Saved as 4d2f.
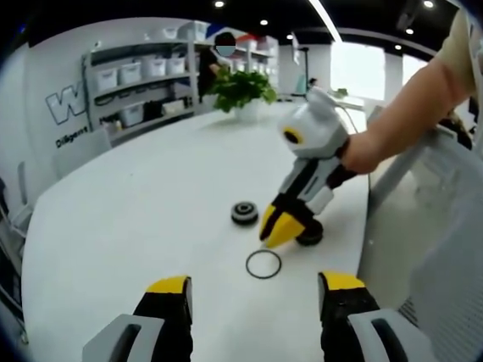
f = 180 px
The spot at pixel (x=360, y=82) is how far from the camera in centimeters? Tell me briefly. Its depth is about 364.9 centimetres.
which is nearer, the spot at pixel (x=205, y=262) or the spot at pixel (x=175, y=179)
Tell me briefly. The spot at pixel (x=205, y=262) sits closer.
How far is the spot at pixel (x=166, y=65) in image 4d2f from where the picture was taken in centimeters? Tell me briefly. Somewhere near 186.4 centimetres.
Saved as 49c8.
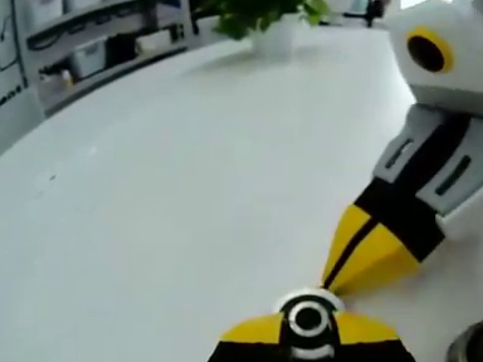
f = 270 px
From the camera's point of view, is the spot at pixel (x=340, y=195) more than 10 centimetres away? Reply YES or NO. YES
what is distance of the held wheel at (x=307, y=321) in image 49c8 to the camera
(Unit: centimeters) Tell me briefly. Close to 10.6 centimetres.
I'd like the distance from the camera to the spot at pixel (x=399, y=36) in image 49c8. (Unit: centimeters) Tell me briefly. Close to 10.4 centimetres.
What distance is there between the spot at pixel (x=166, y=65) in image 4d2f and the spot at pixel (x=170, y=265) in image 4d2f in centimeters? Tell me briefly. 248.9 centimetres or so.
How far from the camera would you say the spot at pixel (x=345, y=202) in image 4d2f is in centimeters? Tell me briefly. It's roughly 28.8 centimetres from the lens.
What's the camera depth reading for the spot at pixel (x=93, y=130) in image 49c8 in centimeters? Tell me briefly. Maybe 48.0 centimetres.
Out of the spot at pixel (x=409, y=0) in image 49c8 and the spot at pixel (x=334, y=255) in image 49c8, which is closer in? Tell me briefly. Should be the spot at pixel (x=334, y=255) in image 49c8.
